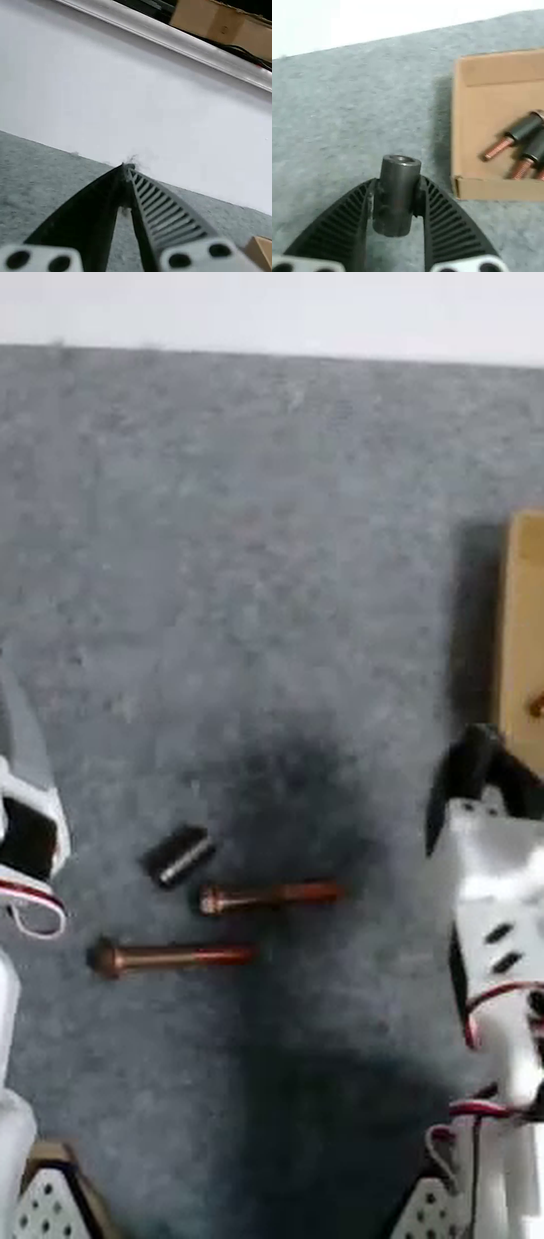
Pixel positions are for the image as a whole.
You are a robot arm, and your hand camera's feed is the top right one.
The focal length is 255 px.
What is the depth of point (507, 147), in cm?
24.5
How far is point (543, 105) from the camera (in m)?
0.270
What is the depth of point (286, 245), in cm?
22.7
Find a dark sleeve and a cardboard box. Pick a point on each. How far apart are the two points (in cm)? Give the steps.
Dark sleeve: at (397, 198), depth: about 11.8 cm
Cardboard box: at (488, 108), depth: about 28.2 cm
Offset across the image: about 11.0 cm
Depth offset = 28.2 - 11.8 = 16.4 cm
Total distance = sqrt(offset across the image^2 + depth offset^2) = sqrt(11.0^2 + 16.4^2) = 19.7 cm
